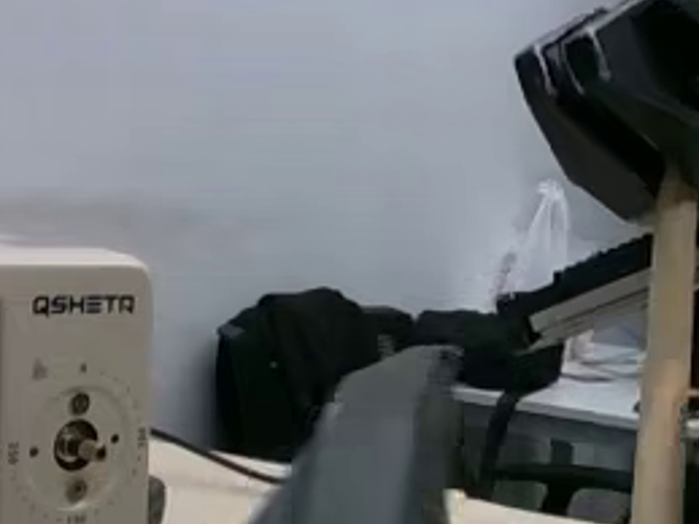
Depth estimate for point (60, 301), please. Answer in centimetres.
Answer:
34.5 centimetres
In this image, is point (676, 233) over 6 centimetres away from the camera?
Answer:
yes
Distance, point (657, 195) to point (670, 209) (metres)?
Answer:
0.005 metres
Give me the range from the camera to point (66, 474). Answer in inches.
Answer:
13.8 inches
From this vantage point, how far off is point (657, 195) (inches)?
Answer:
5.8 inches
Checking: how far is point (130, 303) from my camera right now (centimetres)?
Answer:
36.6 centimetres
